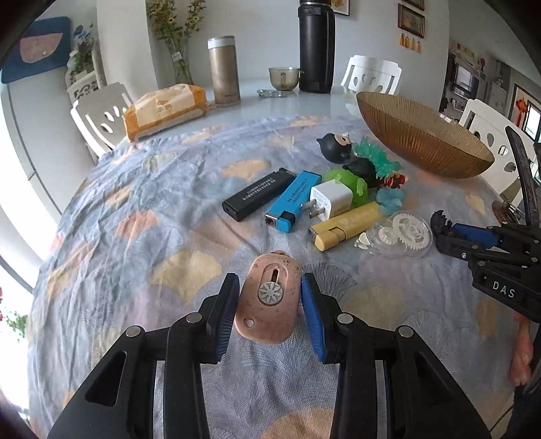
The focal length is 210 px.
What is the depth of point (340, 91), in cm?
62.1
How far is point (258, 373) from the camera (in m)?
0.10
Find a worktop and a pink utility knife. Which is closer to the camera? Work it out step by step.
Worktop: at (152, 220), depth ≈ 18.9 cm
Pink utility knife: at (268, 304), depth ≈ 10.7 cm
Depths: 10.7 < 18.9
Answer: pink utility knife
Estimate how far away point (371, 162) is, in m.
0.18
